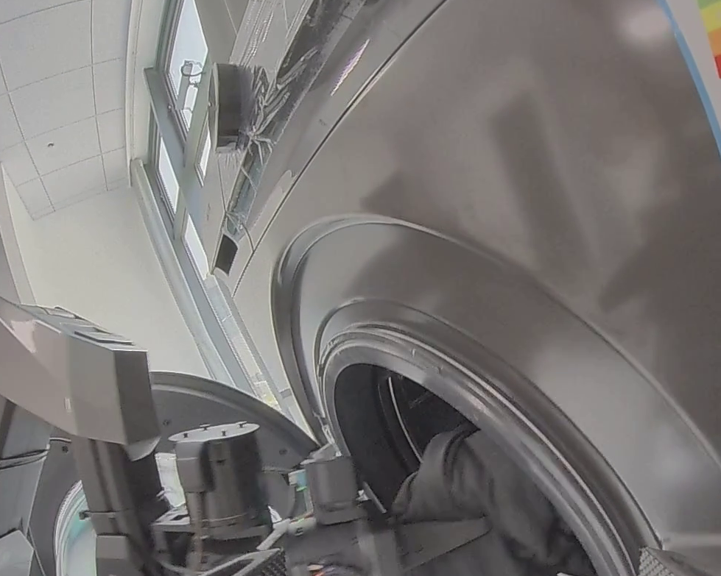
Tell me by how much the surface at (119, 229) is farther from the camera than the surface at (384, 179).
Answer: approximately 3.493m
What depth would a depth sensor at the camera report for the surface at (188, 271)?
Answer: approximately 3.699m
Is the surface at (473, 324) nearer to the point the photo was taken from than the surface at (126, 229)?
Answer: yes
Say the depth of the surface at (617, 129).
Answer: approximately 0.073m
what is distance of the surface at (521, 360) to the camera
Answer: approximately 0.135m
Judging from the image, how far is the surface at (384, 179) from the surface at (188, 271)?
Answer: approximately 3.918m
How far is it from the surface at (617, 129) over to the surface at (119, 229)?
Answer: approximately 4.357m
